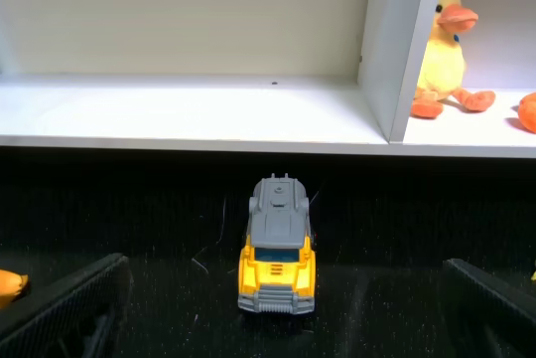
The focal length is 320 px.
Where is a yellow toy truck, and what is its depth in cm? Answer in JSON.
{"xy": [277, 260], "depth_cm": 23.3}
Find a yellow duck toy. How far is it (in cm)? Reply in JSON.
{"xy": [443, 70], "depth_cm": 34.0}
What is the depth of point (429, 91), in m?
0.351
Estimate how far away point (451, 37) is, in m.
0.334
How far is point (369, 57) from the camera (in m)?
0.370
